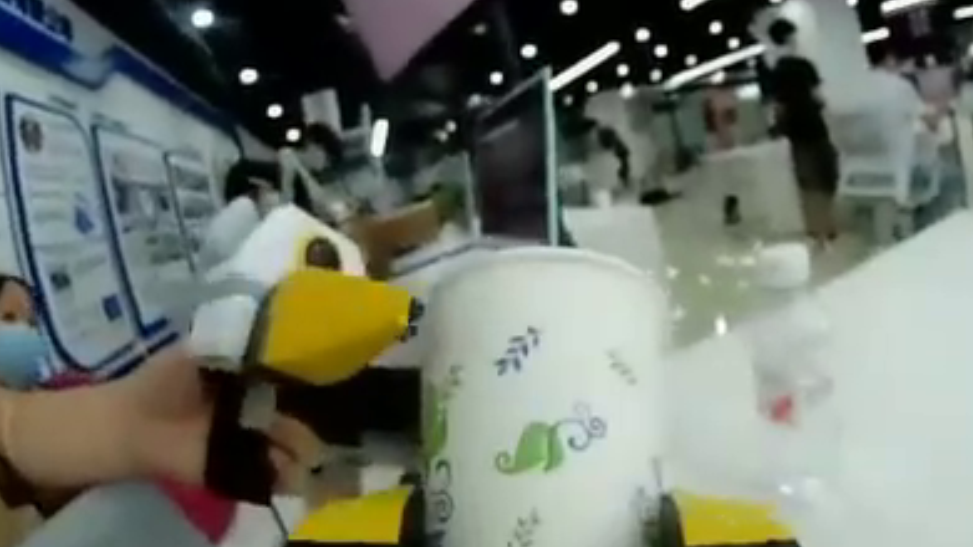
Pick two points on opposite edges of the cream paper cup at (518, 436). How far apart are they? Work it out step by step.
Real size ~ 5.1 cm
Opposite edges: (424, 436), (663, 436)
Size in the image = 663 - 424 = 239 px
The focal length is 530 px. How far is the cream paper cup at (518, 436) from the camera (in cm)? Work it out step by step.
Depth = focal length * real size / size in the image = 530 * 5.1 / 239 = 11.3 cm
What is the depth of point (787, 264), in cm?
30.0
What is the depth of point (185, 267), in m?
2.659
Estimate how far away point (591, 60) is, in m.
4.987
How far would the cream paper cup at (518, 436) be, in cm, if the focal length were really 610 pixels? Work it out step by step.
Depth = focal length * real size / size in the image = 610 * 5.1 / 239 = 13.0 cm
